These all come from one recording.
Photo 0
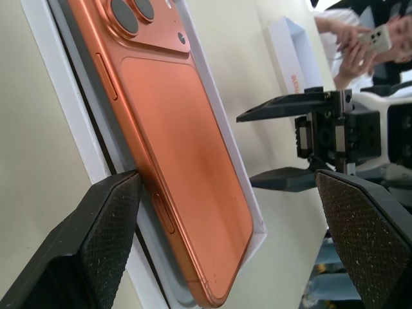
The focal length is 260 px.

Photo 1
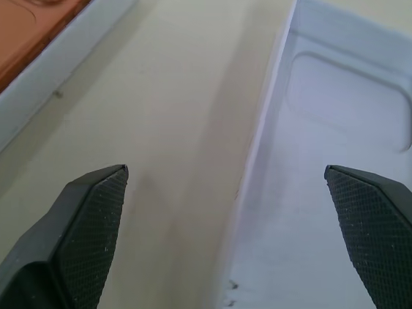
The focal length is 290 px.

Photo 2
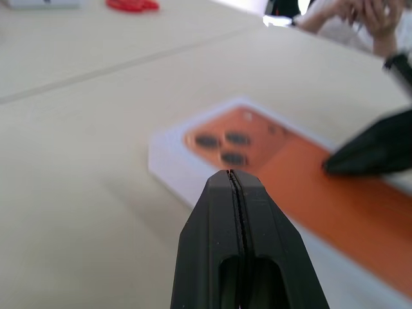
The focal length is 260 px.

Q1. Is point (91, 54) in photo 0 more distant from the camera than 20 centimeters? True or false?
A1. False.

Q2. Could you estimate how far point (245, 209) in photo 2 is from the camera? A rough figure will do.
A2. 7 centimeters.

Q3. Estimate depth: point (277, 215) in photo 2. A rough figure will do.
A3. 7 centimeters.

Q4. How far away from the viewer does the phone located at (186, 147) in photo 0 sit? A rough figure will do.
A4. 12 centimeters.

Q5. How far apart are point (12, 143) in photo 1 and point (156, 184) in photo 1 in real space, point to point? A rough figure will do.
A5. 6 centimeters.

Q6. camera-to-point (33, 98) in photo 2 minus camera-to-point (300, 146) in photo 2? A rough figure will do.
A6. 4 centimeters.

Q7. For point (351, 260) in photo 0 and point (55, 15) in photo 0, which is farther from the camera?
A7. Point (55, 15) in photo 0.

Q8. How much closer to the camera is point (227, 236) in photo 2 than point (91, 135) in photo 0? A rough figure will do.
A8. 4 centimeters.

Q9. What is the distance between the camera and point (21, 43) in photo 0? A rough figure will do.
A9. 11 centimeters.

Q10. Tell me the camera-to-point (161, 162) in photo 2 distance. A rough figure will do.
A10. 16 centimeters.

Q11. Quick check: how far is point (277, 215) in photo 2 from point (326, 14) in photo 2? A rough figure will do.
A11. 94 centimeters.

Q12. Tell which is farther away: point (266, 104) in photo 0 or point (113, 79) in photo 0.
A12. Point (266, 104) in photo 0.

